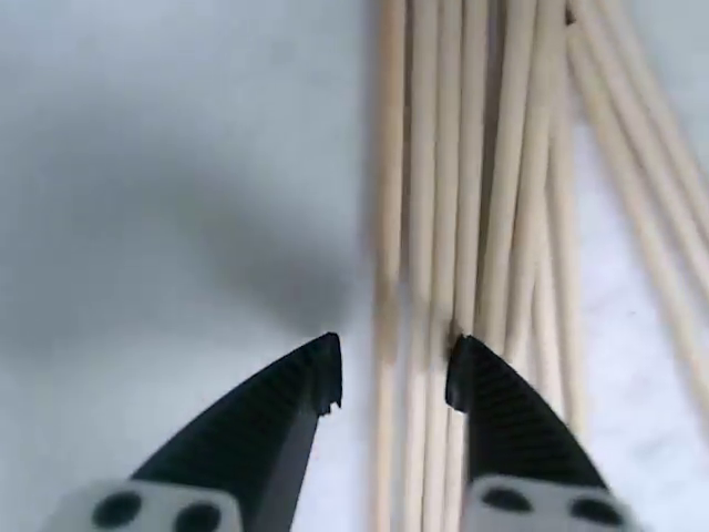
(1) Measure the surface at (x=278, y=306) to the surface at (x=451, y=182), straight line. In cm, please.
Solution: ~5.8 centimeters
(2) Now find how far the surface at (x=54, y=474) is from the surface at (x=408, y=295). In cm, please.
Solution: ~11.7 centimeters
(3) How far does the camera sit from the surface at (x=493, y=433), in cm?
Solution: ~9.3 centimeters
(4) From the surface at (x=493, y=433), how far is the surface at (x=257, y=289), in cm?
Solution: ~7.4 centimeters
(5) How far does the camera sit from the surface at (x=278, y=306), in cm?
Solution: ~13.9 centimeters
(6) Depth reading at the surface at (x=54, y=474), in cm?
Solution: ~14.7 centimeters
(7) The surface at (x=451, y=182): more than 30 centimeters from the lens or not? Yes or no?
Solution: no
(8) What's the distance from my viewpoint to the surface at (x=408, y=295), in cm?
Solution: ~14.0 centimeters
